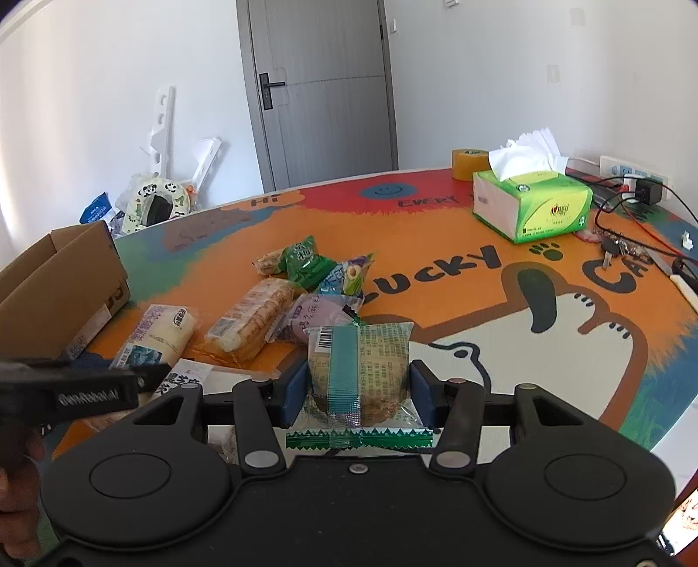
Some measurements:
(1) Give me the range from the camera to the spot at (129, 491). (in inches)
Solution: roughly 1.5 in
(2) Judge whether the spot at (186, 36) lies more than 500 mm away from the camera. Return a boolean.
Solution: true
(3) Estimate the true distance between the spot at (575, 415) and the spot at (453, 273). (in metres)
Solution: roughly 0.237 m
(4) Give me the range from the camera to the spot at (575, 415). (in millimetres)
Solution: roughly 65 mm
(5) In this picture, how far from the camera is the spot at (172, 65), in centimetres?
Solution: roughly 133.2 cm
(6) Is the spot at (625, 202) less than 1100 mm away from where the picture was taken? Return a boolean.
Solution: true
